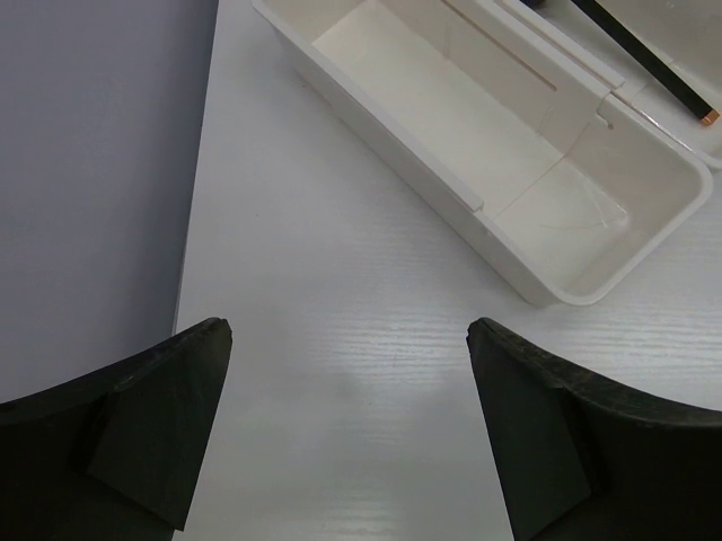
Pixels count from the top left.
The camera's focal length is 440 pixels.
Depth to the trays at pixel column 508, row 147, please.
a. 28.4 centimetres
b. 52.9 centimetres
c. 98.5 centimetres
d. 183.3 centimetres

a

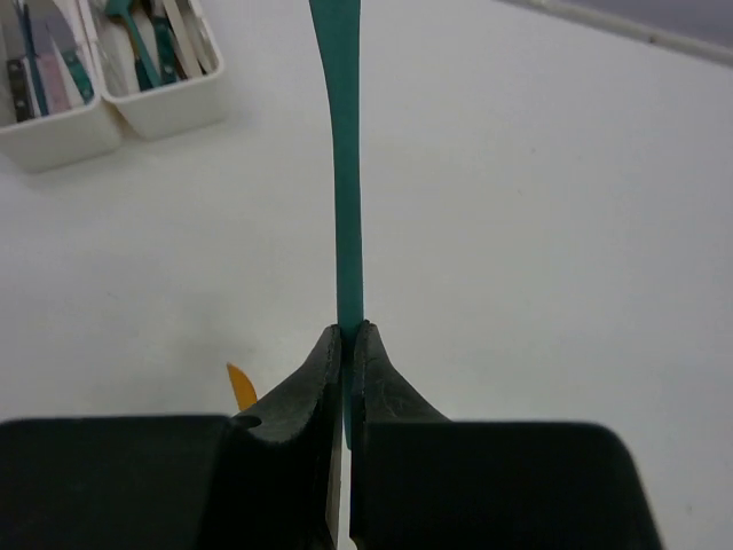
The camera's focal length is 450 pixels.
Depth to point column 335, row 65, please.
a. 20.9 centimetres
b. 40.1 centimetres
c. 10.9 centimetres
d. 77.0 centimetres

c

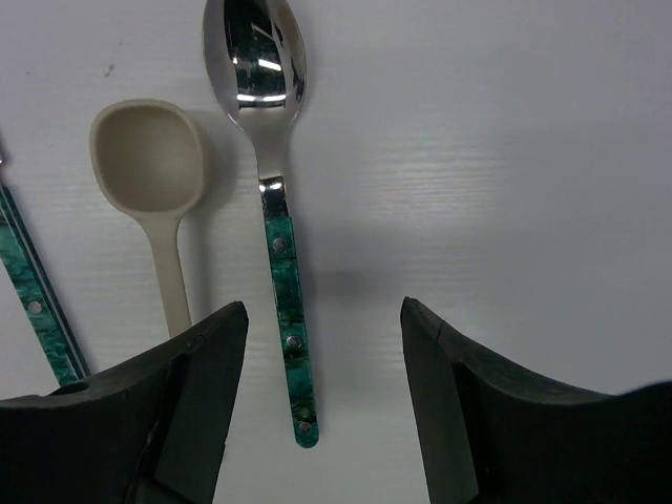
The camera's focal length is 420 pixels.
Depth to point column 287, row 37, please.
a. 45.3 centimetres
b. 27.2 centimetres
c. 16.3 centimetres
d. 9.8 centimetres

c

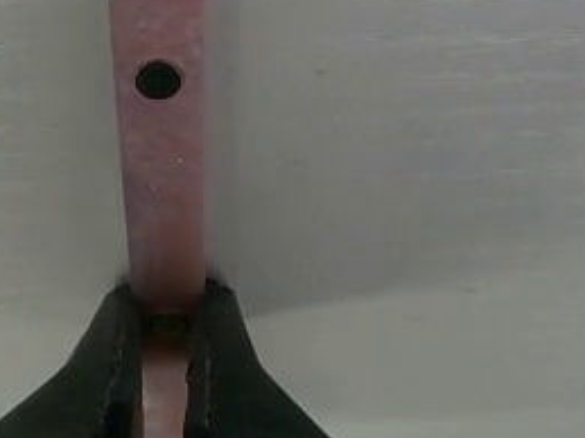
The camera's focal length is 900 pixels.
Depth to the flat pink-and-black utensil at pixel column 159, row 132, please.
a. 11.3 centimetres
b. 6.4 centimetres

a

